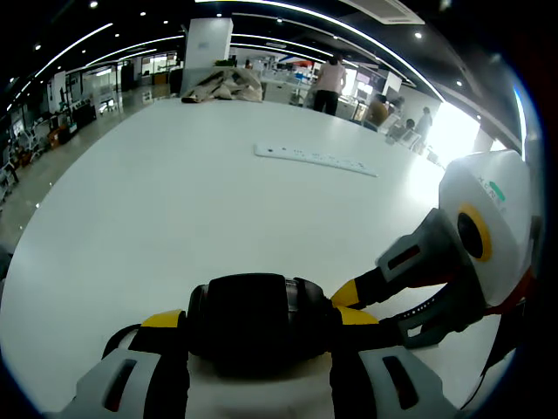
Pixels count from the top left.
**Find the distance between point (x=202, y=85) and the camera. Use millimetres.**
710 millimetres.

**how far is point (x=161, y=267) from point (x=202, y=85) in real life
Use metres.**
0.947 metres.

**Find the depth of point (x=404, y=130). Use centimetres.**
243.6 centimetres.

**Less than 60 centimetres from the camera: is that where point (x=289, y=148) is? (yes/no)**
Yes.

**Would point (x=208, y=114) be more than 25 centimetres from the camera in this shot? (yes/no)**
Yes.

